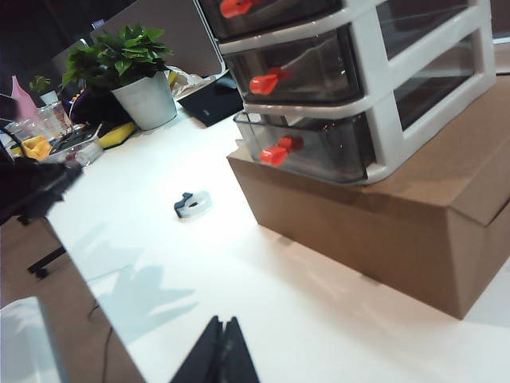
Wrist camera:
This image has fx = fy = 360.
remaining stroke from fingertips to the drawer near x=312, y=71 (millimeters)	164
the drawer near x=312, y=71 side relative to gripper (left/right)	right
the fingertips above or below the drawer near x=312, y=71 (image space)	below
